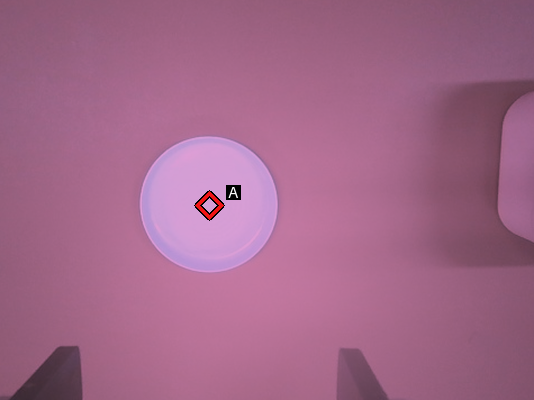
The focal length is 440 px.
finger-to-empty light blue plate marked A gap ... 447 mm.
